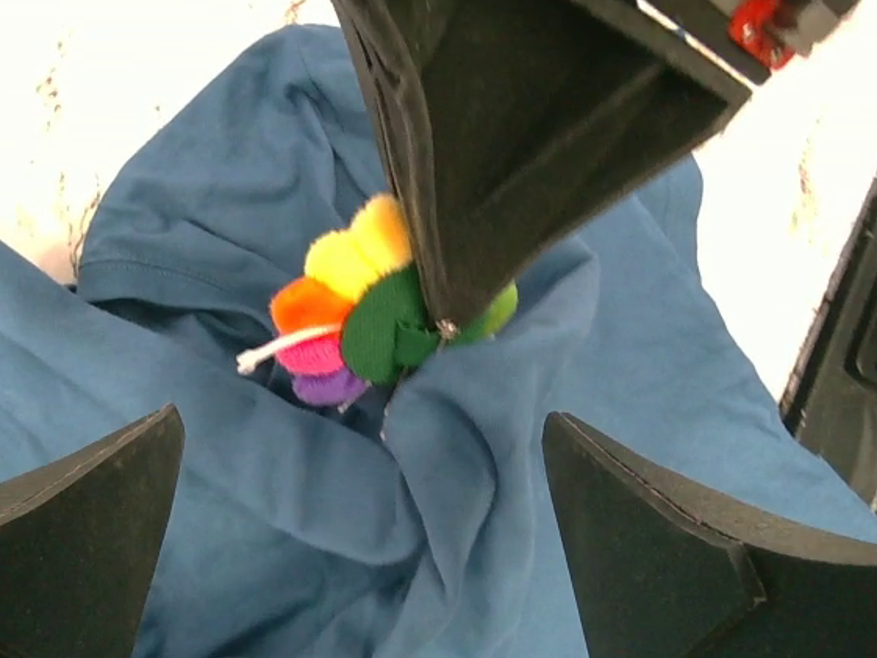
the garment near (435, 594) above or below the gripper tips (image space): below
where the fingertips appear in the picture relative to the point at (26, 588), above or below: above
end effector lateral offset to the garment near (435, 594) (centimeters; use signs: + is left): -2
